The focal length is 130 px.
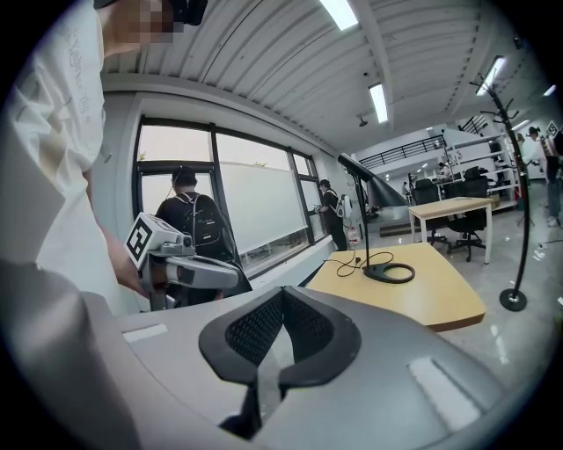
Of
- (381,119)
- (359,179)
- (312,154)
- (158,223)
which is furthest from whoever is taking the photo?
(312,154)

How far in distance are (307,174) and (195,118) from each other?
2.632 m

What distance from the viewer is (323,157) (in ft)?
10.492

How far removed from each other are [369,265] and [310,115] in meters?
2.789

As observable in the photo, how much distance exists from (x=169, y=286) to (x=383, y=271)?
2.252ft

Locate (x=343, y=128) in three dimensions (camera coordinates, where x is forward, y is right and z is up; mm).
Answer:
(2671, 1491, 2306)

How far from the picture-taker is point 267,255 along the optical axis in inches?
79.50

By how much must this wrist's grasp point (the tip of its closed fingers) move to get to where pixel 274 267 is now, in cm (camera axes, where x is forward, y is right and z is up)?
(181.7, -11.6, -61.1)

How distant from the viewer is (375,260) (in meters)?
0.591

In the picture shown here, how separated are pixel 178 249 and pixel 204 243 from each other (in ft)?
2.413

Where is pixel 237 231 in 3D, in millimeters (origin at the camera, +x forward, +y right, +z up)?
(1694, -582, -110)

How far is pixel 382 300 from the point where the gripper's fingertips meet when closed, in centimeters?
44.7

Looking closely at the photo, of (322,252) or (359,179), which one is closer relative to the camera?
(359,179)

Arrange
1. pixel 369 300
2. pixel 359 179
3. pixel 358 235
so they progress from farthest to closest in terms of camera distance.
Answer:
pixel 358 235
pixel 359 179
pixel 369 300

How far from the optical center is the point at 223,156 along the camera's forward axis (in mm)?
1672

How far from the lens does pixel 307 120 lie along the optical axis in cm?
227.6

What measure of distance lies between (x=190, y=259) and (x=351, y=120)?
363.9cm

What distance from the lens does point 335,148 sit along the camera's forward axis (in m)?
3.739

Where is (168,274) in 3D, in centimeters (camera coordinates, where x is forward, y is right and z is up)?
(14.3, -15.6, -7.1)

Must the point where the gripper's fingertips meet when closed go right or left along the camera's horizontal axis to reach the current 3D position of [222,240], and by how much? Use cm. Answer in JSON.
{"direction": "left", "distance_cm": 41.4}

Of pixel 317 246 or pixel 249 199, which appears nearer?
pixel 249 199

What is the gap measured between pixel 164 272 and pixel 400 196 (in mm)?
635

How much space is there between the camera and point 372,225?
3.601m

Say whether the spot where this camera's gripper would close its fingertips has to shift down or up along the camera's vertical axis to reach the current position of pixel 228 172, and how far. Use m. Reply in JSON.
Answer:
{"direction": "up", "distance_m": 0.744}

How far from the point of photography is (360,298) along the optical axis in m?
0.385

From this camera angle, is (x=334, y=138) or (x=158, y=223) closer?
(x=158, y=223)

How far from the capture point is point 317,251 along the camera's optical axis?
90.68 inches
